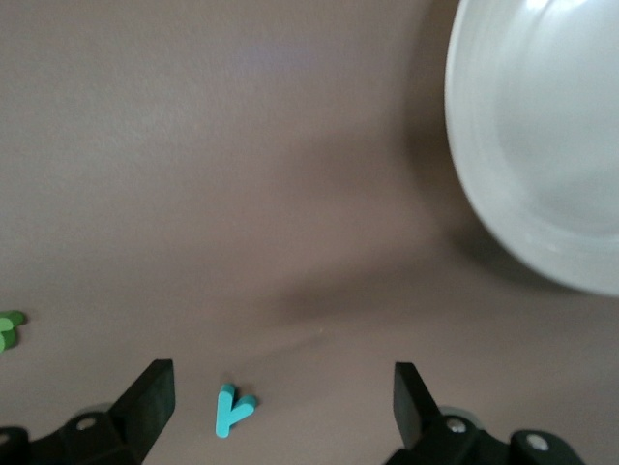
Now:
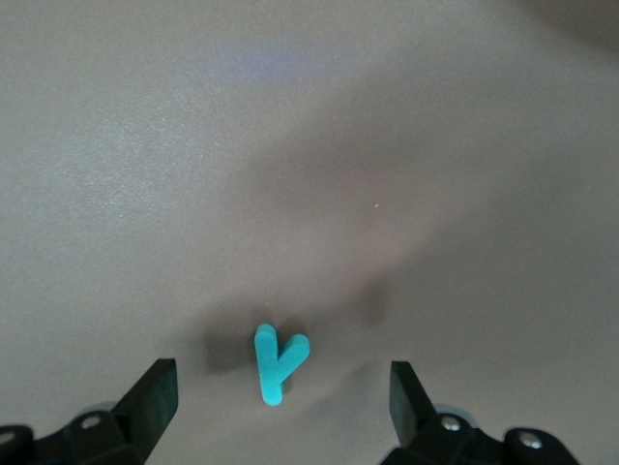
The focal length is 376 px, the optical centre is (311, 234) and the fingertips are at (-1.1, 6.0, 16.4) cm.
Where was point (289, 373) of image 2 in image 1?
[237, 420]
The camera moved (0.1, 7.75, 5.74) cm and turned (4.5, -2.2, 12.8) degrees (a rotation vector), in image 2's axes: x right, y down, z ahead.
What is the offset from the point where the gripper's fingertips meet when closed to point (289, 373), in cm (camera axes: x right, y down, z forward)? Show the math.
Same point in image 1: (237, 420)
Lens distortion: small
Without the rotation = (237, 420) rotated by (-4.5, 2.2, -12.8) degrees = (297, 468)
Parallax in y = 468 - 373 = 95 px
Pixels from centre = 468 - 234 = 234 px
Depth = (focal length × move down - pixels from centre × move ahead) / parallax = (376 × 7.75 - 234 × 5.74) / 95 = (2914 - 1343.16) / 95 = 1570.84 / 95 = 16.5 cm
Right of the camera = (x - centre x) × depth / focal length = (289 - 311) × 16.5 / 376 = -1.0 cm
Down from the camera = (y - centre y) × depth / focal length = (373 - 234) × 16.5 / 376 = 6.1 cm
Offset = (right, down, depth) - fingertips = (-1.0, 6.1, 16.5) - (-1.1, 6.0, 16.4) = (0.1, 0.1, 0.1) cm
Between the fingers? yes
